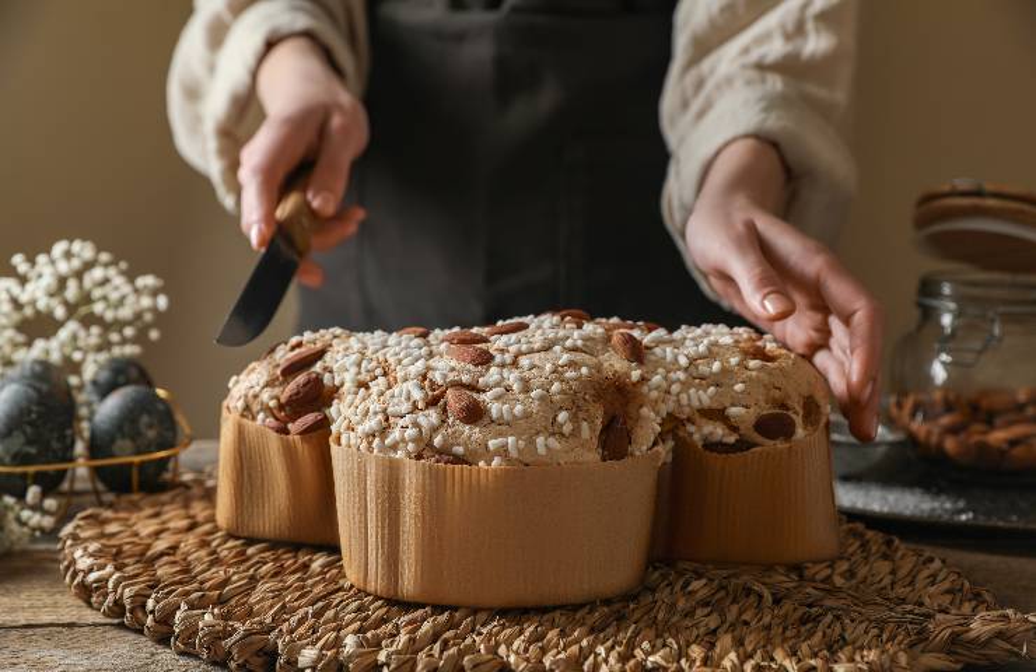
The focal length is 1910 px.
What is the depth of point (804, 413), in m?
0.872
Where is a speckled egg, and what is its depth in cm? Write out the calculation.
Location: (132, 436)
Endpoints: (126, 492), (136, 385)
Size in the image = √((136 − 126)² + (492 − 385)²) = 107 px
Actual size ≈ 5.5 cm
Depth = focal length × actual size / size in the image = 1910 × 5.5 / 107 = 98.2 cm
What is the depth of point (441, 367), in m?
0.833
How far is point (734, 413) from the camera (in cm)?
85.2
